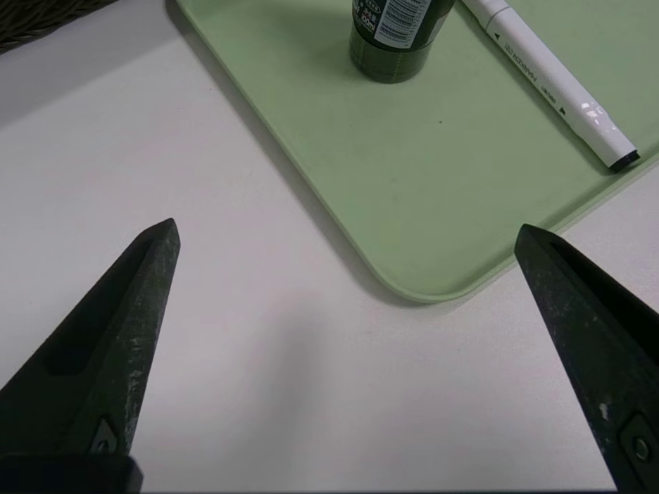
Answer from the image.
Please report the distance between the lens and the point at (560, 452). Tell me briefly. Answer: The depth is 20.9 centimetres.
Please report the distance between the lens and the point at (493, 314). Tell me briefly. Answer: The depth is 22.9 centimetres.
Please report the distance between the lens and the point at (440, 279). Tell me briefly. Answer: The depth is 23.2 centimetres.
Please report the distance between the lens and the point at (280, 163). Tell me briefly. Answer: The depth is 25.3 centimetres.
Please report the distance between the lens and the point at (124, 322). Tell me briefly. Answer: The depth is 8.2 centimetres.
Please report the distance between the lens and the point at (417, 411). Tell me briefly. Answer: The depth is 21.2 centimetres.
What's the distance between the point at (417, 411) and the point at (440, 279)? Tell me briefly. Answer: About 6.5 centimetres.
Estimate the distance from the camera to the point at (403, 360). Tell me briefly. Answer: Its depth is about 22.0 centimetres.
